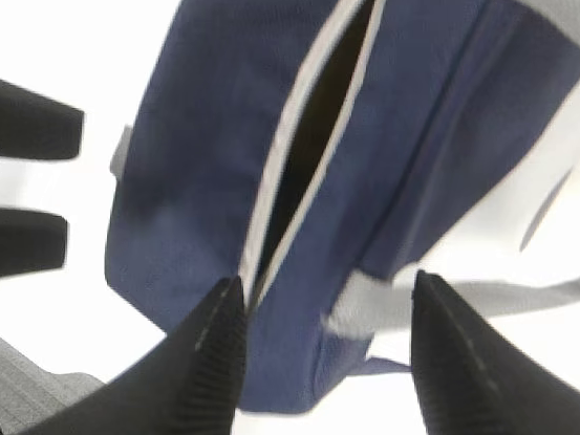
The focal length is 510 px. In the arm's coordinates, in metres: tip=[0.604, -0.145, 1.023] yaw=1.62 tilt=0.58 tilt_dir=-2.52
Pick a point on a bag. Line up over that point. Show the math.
Bag: at (203, 129)
Going straight down, the gripper lands at: (362, 295)
Gap right in the image ≈ -0.051 m
Gap up in the image ≈ 0.053 m
Image right, in the arm's axes = (cos(yaw), sin(yaw)) = (cos(1.62), sin(1.62)) = (-0.049, 0.999)
Image up, in the arm's axes = (-sin(yaw), cos(yaw)) = (-0.999, -0.049)
Move = gap right * image right + gap up * image up = -0.051 * (-0.049, 0.999) + 0.053 * (-0.999, -0.049) = (-0.050, -0.054) m
Target = tip + move = (0.604, -0.145) + (-0.050, -0.054) = (0.554, -0.199) m
Length of the move = sqrt((-0.050)^2 + (-0.054)^2) = 0.074 m
Lined up to begin with (within 0.02 m)? 0.074 >= 0.02, so no
